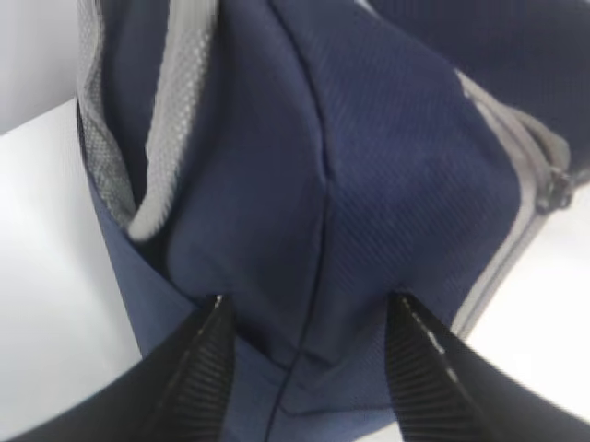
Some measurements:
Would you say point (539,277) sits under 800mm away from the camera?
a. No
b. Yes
b.
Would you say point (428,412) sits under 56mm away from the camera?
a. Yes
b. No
b.
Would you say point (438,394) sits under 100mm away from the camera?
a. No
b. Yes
b.
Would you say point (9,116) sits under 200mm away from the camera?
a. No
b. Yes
a.
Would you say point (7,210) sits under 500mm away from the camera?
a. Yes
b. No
a.
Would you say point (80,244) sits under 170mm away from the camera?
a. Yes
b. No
b.
